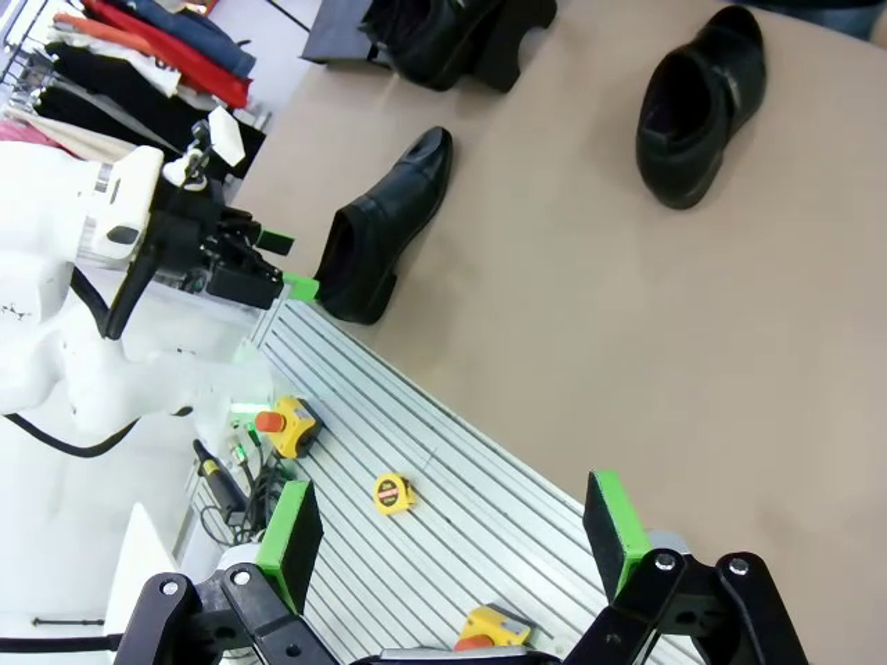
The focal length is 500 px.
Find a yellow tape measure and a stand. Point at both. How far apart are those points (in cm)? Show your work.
Yellow tape measure: at (394, 493), depth ~ 70.8 cm
Stand: at (337, 42), depth ~ 72.8 cm
Difference in the image plane ~ 73.1 cm
Depth difference = 72.8 - 70.8 = 2.0 cm
Distance = sqrt(difference in the image plane**2 + depth difference**2) = sqrt(73.1**2 + 2.0**2) = 73.1 cm
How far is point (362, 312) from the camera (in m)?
0.604
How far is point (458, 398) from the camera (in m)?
0.545
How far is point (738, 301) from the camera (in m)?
0.400
